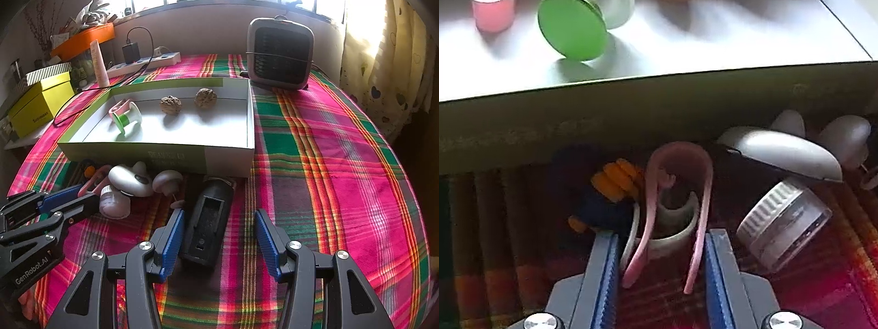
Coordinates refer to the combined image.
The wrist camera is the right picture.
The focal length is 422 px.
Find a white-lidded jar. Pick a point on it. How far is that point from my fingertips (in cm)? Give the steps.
Where the fingertips would meet: pixel (660, 245), depth ~ 13.1 cm
White-lidded jar: pixel (787, 224), depth ~ 11.7 cm
Ahead = object depth - fingertip depth = 11.7 - 13.1 = -1.4 cm
Right of the fingertips ~ 3.7 cm
Down from the fingertips ~ -0.9 cm
Straight-line distance = sqrt(ahead**2 + right**2 + down**2) = sqrt((-1.4)**2 + 3.7**2 + (-0.9)**2) = 4.1 cm
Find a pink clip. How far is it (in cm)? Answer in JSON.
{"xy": [492, 2], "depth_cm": 17.8}
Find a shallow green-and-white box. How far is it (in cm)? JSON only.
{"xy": [631, 107], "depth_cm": 13.5}
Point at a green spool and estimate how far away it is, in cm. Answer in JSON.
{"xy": [583, 11], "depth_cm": 16.0}
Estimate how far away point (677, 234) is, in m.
0.120
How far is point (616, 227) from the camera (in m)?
0.119
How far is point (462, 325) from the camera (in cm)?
10.7
